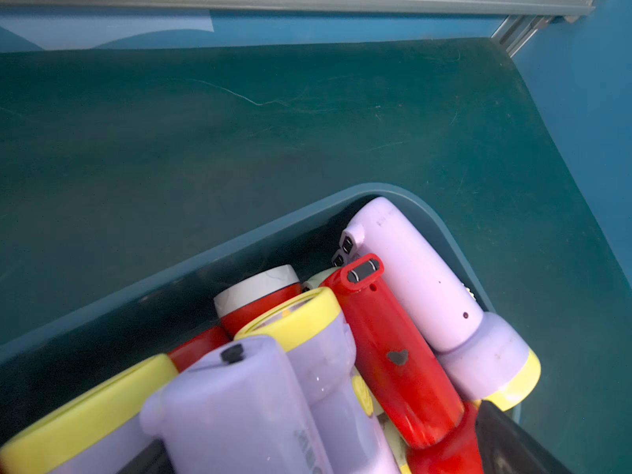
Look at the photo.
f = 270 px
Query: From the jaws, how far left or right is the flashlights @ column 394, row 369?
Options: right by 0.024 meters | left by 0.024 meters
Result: right by 0.024 meters
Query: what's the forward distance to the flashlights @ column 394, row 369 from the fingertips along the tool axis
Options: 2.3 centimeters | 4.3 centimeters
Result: 2.3 centimeters
